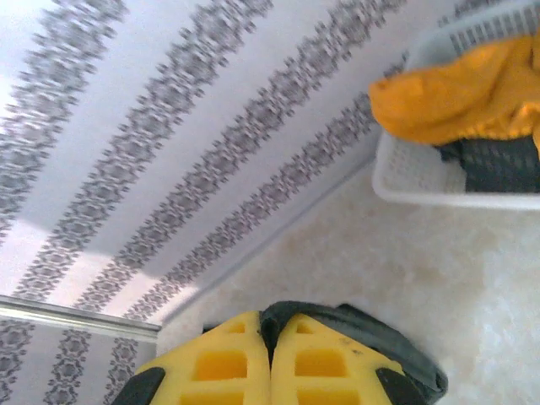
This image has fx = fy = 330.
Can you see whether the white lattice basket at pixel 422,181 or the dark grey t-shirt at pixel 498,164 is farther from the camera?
Of the white lattice basket at pixel 422,181 and the dark grey t-shirt at pixel 498,164, the one with the larger depth is the white lattice basket.
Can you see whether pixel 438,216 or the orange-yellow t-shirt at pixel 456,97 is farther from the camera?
Of pixel 438,216 and the orange-yellow t-shirt at pixel 456,97, the one with the larger depth is pixel 438,216.
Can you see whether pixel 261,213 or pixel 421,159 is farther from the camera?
Of pixel 261,213 and pixel 421,159, the one with the larger depth is pixel 261,213.
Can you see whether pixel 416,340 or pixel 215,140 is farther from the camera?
Of pixel 416,340 and pixel 215,140, the one with the larger depth is pixel 215,140.
